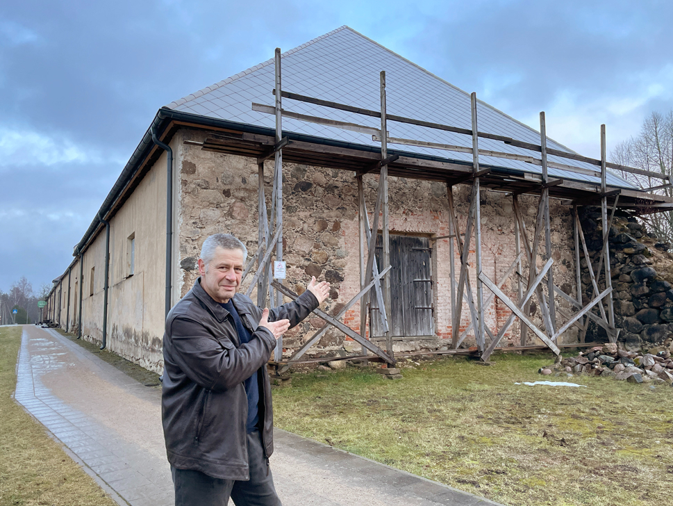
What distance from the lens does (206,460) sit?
5.65ft

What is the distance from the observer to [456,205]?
952 cm

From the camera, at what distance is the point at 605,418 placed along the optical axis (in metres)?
4.96

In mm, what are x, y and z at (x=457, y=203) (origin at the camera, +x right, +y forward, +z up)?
(2271, 9539, 934)

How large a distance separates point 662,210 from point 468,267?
520cm

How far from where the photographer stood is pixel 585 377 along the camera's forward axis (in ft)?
24.9

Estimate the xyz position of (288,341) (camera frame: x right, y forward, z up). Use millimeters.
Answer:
(-727, 7710, -1343)

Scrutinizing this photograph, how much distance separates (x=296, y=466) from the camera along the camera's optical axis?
3542mm

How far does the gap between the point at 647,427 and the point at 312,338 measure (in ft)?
12.9

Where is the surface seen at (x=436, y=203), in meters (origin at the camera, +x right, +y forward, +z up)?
(1.84, 9.31, 0.90)

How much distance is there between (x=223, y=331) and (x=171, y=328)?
193mm

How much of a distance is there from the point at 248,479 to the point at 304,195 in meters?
6.51

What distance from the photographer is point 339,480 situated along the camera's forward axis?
10.6 feet

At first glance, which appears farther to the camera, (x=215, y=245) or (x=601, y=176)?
(x=601, y=176)

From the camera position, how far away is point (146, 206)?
9.56m

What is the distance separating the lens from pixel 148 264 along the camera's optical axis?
9.06m

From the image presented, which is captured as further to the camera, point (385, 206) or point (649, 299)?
point (649, 299)

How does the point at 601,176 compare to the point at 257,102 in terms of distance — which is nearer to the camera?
the point at 257,102

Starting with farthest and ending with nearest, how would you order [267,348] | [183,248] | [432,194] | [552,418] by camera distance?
1. [432,194]
2. [183,248]
3. [552,418]
4. [267,348]

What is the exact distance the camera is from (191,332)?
1784 millimetres

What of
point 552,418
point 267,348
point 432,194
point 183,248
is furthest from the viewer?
point 432,194

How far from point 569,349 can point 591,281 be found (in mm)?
1588

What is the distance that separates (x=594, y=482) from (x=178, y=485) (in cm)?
261
